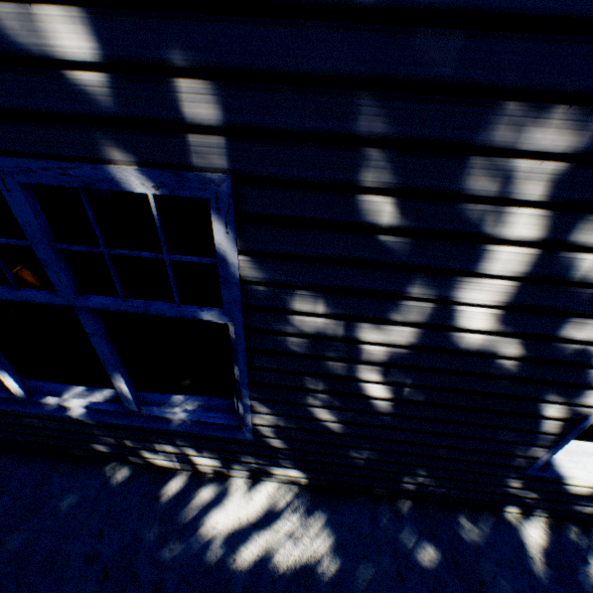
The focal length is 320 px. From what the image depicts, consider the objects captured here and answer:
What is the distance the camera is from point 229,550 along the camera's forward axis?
2600 mm

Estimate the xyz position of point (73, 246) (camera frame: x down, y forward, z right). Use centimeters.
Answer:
(-24, 157, -110)

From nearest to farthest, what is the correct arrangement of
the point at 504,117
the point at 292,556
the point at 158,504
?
the point at 504,117 < the point at 292,556 < the point at 158,504

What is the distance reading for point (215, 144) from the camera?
3.92 feet

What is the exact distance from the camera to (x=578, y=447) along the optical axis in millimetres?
2575

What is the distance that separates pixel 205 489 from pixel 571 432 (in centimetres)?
294

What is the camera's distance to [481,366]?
5.78 feet

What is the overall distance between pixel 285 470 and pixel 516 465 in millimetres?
1843

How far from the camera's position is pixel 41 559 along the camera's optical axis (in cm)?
251

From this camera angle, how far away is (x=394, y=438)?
232 centimetres

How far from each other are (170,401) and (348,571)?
201 cm

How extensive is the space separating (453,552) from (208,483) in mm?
2234

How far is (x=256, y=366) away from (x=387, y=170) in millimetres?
1330

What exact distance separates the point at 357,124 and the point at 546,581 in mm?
3709

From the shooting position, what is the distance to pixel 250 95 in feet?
3.56

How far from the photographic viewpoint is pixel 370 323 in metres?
1.66

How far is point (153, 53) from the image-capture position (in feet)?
3.42

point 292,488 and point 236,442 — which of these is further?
point 292,488

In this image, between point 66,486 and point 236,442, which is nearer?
point 236,442

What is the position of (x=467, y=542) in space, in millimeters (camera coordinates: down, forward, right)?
(2135, 2708, 1483)

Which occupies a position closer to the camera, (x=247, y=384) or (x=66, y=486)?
(x=247, y=384)

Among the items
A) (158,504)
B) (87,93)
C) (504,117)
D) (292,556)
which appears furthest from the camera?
(158,504)

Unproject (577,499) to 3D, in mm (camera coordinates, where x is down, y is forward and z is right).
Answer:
(1687, 2604, 2343)
